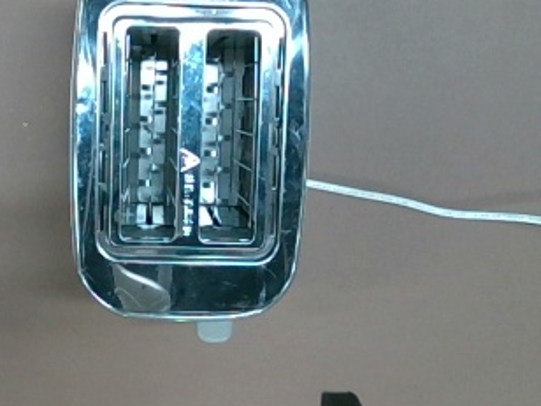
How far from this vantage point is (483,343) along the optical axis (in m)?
0.691

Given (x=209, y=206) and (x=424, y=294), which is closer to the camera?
(x=209, y=206)

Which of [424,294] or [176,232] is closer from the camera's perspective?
[176,232]

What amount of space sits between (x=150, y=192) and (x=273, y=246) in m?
0.121

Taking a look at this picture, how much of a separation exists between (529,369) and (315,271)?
0.231 meters

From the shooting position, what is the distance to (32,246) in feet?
1.981

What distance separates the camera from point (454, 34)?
64.2 cm

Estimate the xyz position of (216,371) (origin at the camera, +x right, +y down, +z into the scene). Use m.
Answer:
(-0.052, 0.158, 0.652)

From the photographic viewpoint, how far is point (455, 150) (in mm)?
658

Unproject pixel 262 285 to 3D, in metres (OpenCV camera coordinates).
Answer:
(-0.007, 0.054, 0.459)

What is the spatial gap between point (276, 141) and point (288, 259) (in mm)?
79

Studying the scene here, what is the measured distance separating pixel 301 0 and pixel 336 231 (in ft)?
0.876

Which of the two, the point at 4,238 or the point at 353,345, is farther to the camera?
the point at 353,345

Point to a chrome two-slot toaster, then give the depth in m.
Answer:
[187, 150], 0.440 m

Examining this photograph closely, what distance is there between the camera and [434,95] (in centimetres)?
64.7

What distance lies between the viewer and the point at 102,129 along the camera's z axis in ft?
1.407

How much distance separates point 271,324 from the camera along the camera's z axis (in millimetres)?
654

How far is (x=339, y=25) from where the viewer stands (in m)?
0.623
